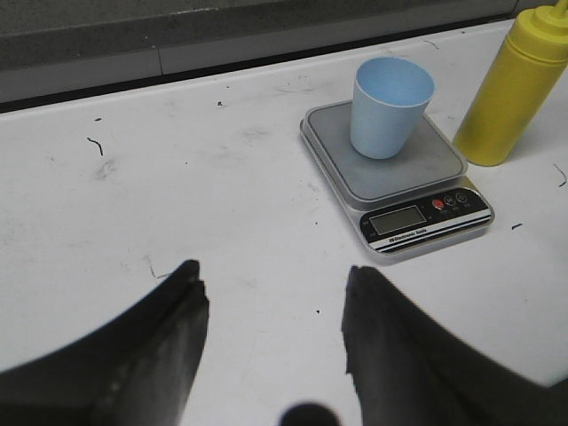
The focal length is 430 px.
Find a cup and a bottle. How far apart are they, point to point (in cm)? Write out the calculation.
Cup: at (393, 90), depth ~ 44.6 cm
Bottle: at (531, 59), depth ~ 41.1 cm
Gap across the image ~ 12.1 cm
Depth gap = 44.6 - 41.1 = 3.5 cm
Distance = sqrt(gap across the image**2 + depth gap**2) = sqrt(12.1**2 + 3.5**2) = 12.6 cm
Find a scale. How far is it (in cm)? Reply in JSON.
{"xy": [411, 203], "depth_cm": 44.7}
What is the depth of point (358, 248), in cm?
43.6
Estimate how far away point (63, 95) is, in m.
0.548
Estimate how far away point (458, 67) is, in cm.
64.9
